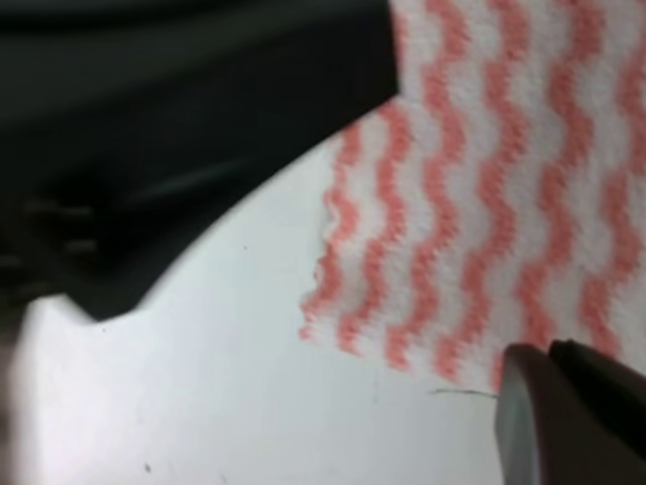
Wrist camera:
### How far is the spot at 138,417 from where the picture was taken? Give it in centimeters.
around 26.2 cm

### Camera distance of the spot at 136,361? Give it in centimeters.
around 25.4 cm

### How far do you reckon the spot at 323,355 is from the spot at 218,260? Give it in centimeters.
around 5.0 cm

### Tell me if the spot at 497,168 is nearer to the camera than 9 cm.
no

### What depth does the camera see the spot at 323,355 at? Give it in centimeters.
around 20.0 cm

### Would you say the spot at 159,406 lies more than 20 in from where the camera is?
no

